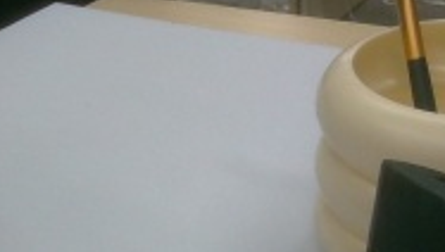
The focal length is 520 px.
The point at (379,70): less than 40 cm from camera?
Yes.
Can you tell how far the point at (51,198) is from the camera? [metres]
0.322 m.
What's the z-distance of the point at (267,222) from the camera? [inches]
11.6 in.
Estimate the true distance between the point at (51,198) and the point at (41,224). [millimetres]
24 mm.
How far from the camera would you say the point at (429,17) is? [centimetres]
188.3 cm.
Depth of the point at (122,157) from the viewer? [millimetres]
353 mm.
